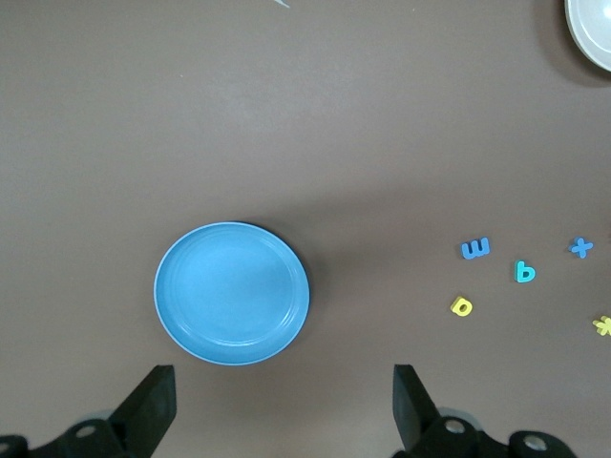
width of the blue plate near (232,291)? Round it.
Roughly 8 inches.
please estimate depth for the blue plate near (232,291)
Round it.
Estimated at 19 inches.
